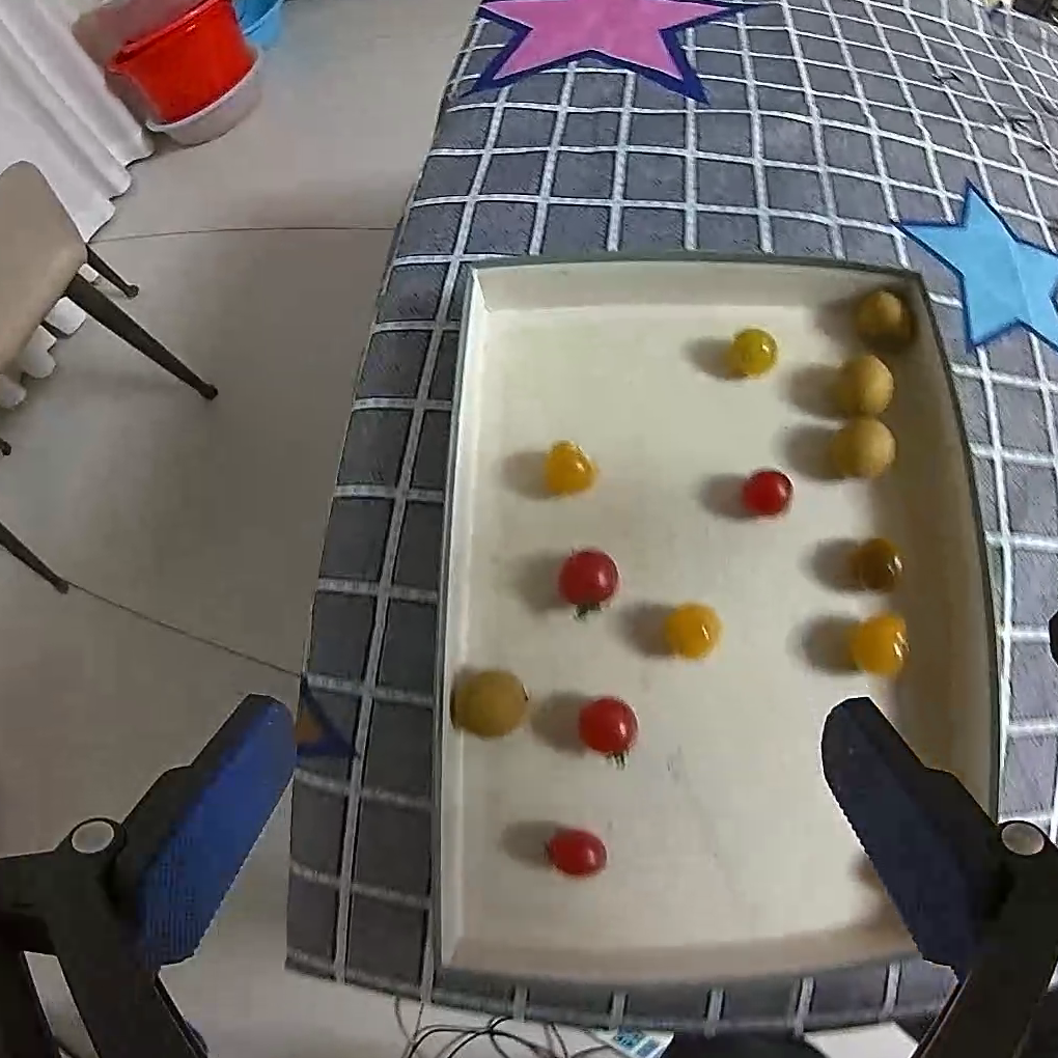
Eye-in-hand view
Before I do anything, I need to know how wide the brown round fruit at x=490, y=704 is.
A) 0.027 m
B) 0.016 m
A) 0.027 m
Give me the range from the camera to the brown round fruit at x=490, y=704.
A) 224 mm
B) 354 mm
A) 224 mm
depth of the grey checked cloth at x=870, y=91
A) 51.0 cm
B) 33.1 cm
B) 33.1 cm
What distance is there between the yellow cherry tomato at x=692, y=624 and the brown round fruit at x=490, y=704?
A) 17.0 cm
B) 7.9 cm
B) 7.9 cm
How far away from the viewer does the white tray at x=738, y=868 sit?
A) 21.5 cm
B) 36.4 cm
A) 21.5 cm
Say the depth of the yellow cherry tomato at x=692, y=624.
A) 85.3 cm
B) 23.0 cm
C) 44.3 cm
B) 23.0 cm
